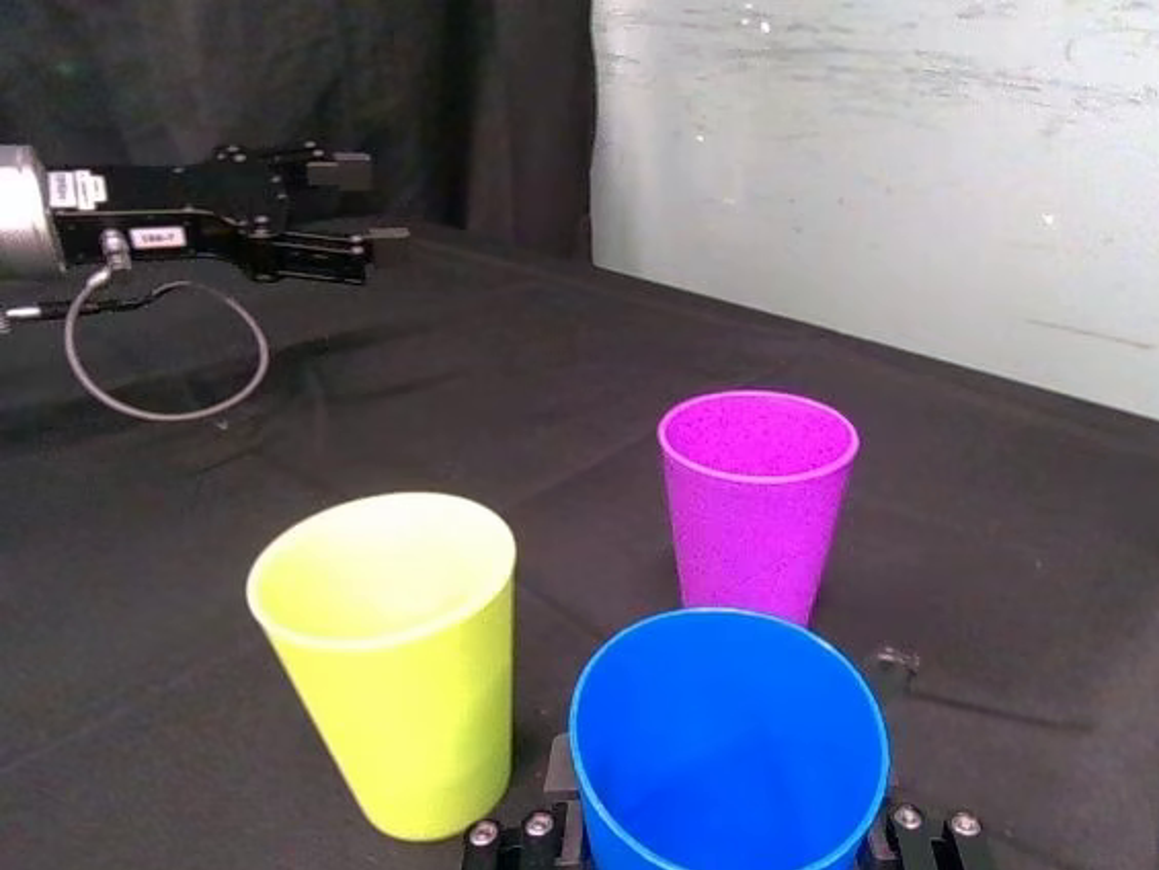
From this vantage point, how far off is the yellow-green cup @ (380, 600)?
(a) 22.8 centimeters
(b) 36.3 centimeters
(a) 22.8 centimeters
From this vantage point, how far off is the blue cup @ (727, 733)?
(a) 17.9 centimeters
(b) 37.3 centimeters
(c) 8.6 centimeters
(a) 17.9 centimeters
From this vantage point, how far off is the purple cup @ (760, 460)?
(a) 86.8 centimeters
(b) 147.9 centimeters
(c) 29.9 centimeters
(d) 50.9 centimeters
(c) 29.9 centimeters
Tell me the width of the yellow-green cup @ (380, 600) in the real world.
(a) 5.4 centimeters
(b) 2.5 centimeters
(a) 5.4 centimeters
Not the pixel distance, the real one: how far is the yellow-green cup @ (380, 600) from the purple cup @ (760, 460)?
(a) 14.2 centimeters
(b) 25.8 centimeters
(a) 14.2 centimeters
